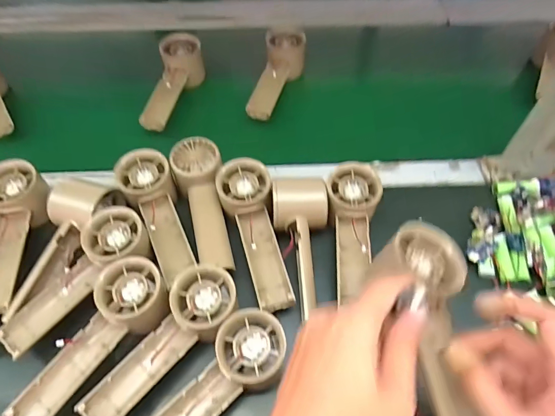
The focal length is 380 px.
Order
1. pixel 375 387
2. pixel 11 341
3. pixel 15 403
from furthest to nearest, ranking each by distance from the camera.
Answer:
pixel 11 341, pixel 15 403, pixel 375 387

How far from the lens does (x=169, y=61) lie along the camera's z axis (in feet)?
1.774

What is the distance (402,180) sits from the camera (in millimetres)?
456

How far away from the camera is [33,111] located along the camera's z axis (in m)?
0.608

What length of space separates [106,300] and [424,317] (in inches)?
10.45

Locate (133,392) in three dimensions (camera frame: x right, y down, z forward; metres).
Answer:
(-0.121, 0.155, 0.320)

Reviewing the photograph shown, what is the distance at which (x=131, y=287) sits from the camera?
13.72 inches

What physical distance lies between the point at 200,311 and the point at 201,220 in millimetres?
102

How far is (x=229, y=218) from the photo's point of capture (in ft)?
1.347

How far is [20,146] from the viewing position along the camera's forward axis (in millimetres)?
591

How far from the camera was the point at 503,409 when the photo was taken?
216 millimetres

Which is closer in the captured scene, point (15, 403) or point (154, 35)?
point (15, 403)

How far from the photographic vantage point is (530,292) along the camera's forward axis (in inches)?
14.80

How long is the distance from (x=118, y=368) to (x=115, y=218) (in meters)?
0.140

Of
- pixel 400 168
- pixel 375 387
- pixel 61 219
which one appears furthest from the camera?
pixel 400 168

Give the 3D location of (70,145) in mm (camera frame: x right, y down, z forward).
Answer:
(-352, -106, 646)

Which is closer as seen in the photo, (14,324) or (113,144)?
(14,324)

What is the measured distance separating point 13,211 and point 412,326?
402 millimetres

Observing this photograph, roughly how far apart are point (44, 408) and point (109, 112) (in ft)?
1.685

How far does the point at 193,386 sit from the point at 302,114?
1.513ft

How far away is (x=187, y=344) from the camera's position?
0.338 meters

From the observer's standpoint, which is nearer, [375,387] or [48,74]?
[375,387]

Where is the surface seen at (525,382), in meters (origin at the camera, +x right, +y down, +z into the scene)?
(0.159, 0.112, 0.244)
